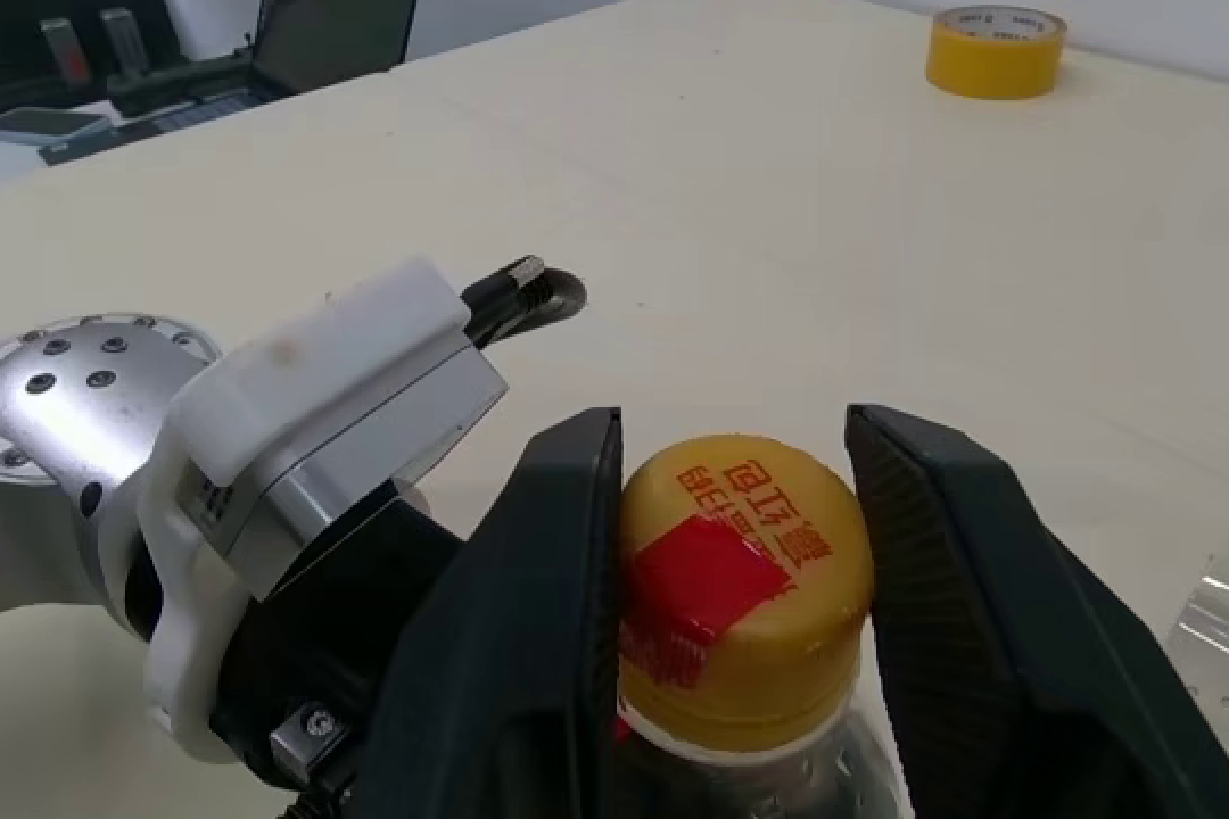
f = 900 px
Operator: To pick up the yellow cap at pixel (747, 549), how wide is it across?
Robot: about 0.9 inches
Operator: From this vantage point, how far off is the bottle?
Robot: about 3.7 inches
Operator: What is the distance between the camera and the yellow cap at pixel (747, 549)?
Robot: about 3.3 inches
